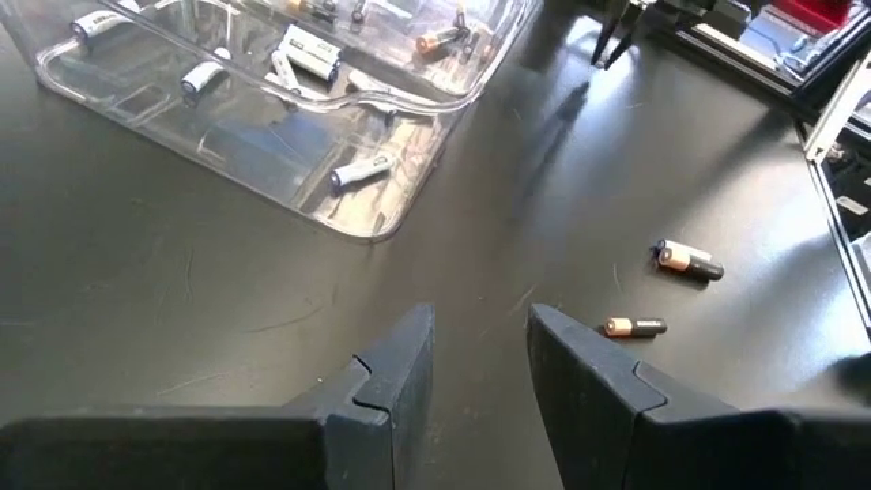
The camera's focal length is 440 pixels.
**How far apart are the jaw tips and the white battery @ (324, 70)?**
26.9 centimetres.

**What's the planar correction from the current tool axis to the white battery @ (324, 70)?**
9.3 centimetres to the left / 6.9 centimetres up.

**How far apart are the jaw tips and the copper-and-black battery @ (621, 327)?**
18.7 centimetres.

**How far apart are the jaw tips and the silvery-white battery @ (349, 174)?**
18.5 centimetres.

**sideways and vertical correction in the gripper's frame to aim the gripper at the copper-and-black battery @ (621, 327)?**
9.9 centimetres to the right / 7.9 centimetres down.

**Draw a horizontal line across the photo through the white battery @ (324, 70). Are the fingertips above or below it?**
Below.

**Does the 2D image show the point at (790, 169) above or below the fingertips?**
Above.

